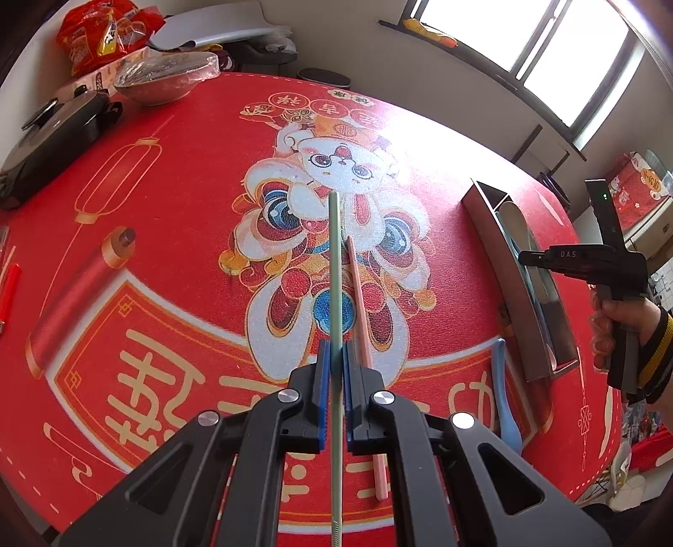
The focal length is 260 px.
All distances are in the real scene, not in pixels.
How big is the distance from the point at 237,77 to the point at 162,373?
22.02 inches

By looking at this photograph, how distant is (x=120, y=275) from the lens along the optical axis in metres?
0.16

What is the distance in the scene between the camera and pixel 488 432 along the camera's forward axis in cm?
5.6

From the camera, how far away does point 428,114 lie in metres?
1.06

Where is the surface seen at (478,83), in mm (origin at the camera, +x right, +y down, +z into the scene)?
(708, -961, 846)

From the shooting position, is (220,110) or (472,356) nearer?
(472,356)

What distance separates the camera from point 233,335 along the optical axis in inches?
6.78

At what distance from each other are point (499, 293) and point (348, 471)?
25.4cm

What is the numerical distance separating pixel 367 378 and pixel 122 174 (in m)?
0.33

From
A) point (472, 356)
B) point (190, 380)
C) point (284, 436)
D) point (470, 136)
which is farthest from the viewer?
point (470, 136)

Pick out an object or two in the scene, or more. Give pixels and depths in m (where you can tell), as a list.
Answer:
- pale green chopstick [334, 269]: 0.143 m
- steel utensil tray [510, 294]: 0.253 m
- black pan [50, 142]
- covered bowl [164, 80]
- pink chopstick [364, 353]: 0.191 m
- red lighter [10, 290]

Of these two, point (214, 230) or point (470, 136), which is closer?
point (214, 230)

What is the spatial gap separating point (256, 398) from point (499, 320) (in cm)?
25.8

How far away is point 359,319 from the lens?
0.20 m

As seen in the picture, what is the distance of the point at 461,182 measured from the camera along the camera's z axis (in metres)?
0.37

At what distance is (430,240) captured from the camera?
274 millimetres

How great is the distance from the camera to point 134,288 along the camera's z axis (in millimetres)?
164

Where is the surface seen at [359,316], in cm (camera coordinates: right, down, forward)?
(2.0, 2.9, 20.5)
